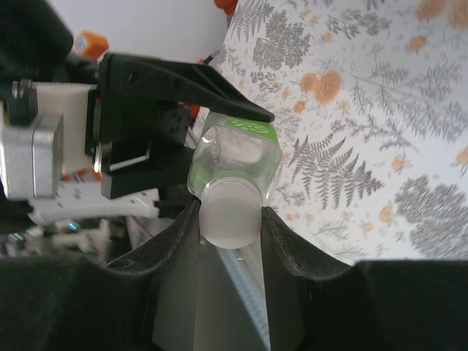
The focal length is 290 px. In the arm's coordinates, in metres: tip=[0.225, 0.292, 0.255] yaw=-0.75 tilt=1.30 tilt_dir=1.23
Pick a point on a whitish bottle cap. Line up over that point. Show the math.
Whitish bottle cap: at (228, 208)
Where the gripper would land: (436, 224)
Offset right in the image ≈ 0.011 m (measured in the arm's xy plane; from this camera angle, the point appears left of the landing spot)
Offset up in the image ≈ 0.000 m
Image right, in the arm's axes = (cos(yaw), sin(yaw)) = (cos(-0.75), sin(-0.75)) = (0.732, -0.682)
Image up, in the arm's axes = (-sin(yaw), cos(yaw)) = (0.682, 0.732)
Move = offset right × image right + offset up × image up = 0.011 × (0.732, -0.682) + 0.000 × (0.682, 0.732) = (0.008, -0.008) m
New position = tip + move = (0.225, 0.292) + (0.008, -0.008) = (0.233, 0.284) m
Length of the move = √(0.008² + (-0.008)²) = 0.011 m
Lined up already (within 0.02 m)? 0.011 < 0.02, so yes
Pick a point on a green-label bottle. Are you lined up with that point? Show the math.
Green-label bottle: at (241, 150)
Where the gripper would land: (436, 224)
Offset right in the image ≈ -0.011 m
Offset up in the image ≈ 0.039 m
Image right, in the arm's axes = (cos(yaw), sin(yaw)) = (cos(-0.75), sin(-0.75)) = (0.732, -0.682)
Image up, in the arm's axes = (-sin(yaw), cos(yaw)) = (0.682, 0.732)
Move = offset right × image right + offset up × image up = -0.011 × (0.732, -0.682) + 0.039 × (0.682, 0.732) = (0.019, 0.036) m
New position = tip + move = (0.225, 0.292) + (0.019, 0.036) = (0.244, 0.328) m
Length of the move = √(0.019² + 0.036²) = 0.041 m
Lined up (within 0.02 m)? 0.041 ≥ 0.02, so no
